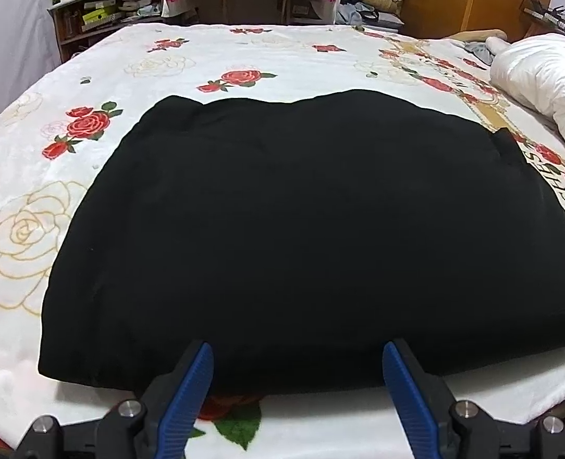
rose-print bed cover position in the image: (39, 236)
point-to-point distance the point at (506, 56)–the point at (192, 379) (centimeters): 122.2
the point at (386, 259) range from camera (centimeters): 19.4
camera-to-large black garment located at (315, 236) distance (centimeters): 20.2
